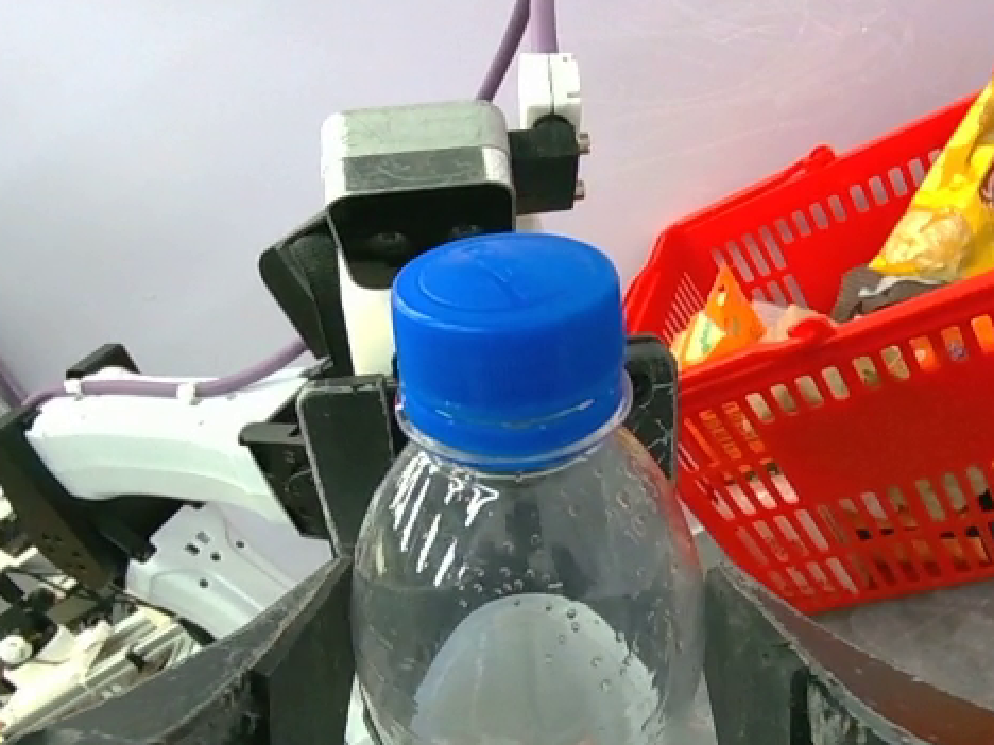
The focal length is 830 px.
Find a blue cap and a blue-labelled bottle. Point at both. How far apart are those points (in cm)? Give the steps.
Blue cap: at (510, 336), depth: about 9.4 cm
Blue-labelled bottle: at (529, 584), depth: about 11.5 cm
Offset across the image: about 3.1 cm
Depth offset = 11.5 - 9.4 = 2.1 cm
Total distance = sqrt(offset across the image^2 + depth offset^2) = sqrt(3.1^2 + 2.1^2) = 3.7 cm
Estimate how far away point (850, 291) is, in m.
0.665
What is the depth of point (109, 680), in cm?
130.4
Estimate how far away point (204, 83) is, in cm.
65.6
